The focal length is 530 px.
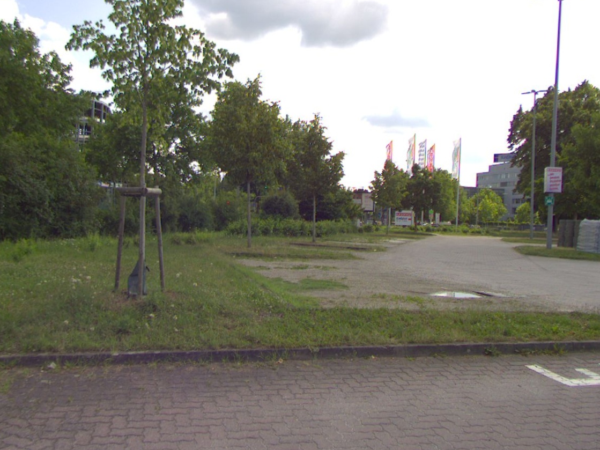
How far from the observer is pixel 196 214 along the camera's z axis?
2834 centimetres

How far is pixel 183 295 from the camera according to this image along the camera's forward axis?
6.70 m

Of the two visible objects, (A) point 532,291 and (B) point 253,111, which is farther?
(B) point 253,111

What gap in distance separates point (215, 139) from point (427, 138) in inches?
2319

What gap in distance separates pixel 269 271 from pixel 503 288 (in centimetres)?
481

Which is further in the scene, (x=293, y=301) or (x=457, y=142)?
(x=457, y=142)

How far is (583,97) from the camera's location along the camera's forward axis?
76.1 metres

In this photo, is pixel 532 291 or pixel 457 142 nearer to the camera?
pixel 532 291

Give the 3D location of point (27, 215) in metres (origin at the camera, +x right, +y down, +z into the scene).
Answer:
(-9.02, -0.31, 16.60)

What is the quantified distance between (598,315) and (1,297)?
26.1ft

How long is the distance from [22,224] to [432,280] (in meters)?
13.3

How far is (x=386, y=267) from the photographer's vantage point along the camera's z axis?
14708mm

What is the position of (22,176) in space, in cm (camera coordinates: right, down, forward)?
(-964, -164, 1741)

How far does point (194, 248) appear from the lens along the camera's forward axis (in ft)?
53.7

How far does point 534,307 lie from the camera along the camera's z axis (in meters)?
8.96

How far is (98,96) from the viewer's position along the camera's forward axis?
7.04m

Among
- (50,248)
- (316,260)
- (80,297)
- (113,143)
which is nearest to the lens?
(80,297)

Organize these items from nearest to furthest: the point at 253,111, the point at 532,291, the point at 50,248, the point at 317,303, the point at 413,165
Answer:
the point at 317,303 < the point at 532,291 < the point at 50,248 < the point at 253,111 < the point at 413,165

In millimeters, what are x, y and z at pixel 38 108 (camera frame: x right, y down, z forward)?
(-13942, -6020, 26842)

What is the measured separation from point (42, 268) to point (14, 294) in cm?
270

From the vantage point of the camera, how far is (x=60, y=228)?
1859 centimetres

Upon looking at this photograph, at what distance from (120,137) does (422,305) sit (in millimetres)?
32649

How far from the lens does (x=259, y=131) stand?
59.8 ft
